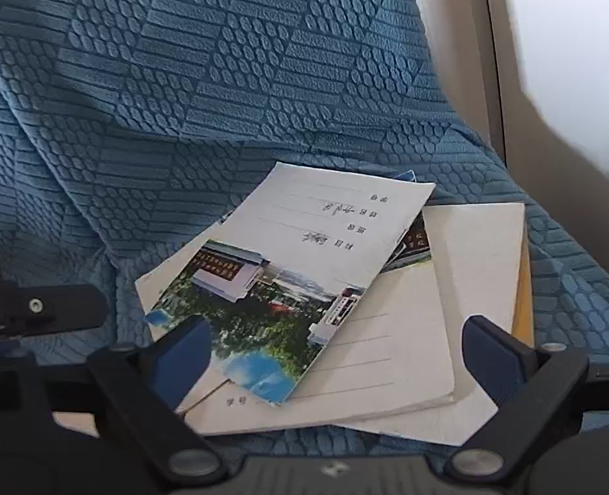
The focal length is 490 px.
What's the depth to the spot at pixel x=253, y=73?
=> 0.372m
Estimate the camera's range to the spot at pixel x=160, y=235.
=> 0.439m
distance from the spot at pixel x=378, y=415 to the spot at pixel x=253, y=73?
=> 0.275m
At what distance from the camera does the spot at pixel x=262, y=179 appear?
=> 0.432m
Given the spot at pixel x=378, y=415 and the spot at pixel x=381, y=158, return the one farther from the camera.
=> the spot at pixel x=381, y=158
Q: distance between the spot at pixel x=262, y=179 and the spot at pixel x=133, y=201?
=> 0.119m
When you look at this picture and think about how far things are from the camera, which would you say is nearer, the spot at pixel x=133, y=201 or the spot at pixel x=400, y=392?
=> the spot at pixel x=400, y=392
